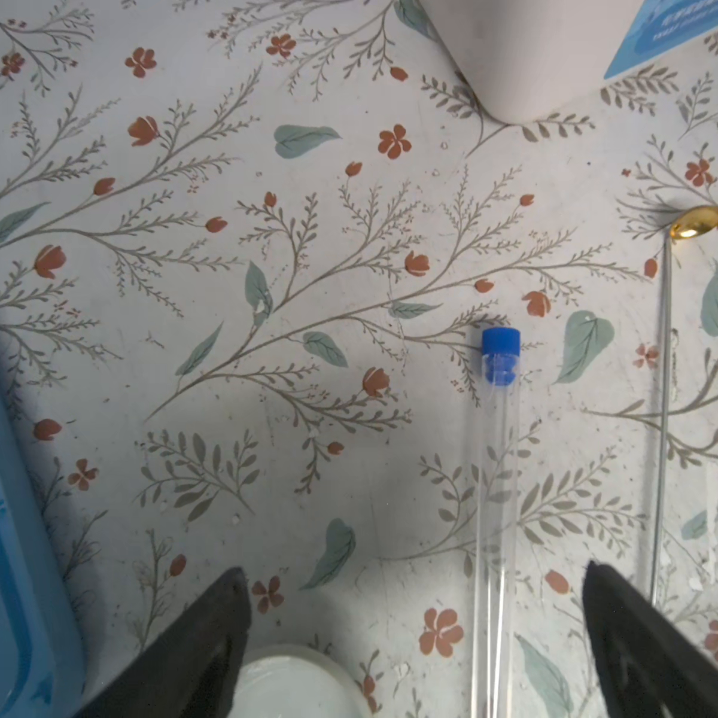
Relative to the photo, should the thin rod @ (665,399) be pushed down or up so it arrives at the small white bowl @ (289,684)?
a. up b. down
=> b. down
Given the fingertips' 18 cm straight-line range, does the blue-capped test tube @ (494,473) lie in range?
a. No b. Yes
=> b. Yes
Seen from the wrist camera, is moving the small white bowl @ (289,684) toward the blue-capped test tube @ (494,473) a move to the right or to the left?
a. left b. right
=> b. right
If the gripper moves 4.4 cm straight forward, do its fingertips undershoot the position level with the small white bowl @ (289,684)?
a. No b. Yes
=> a. No
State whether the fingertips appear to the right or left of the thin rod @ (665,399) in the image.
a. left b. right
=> a. left
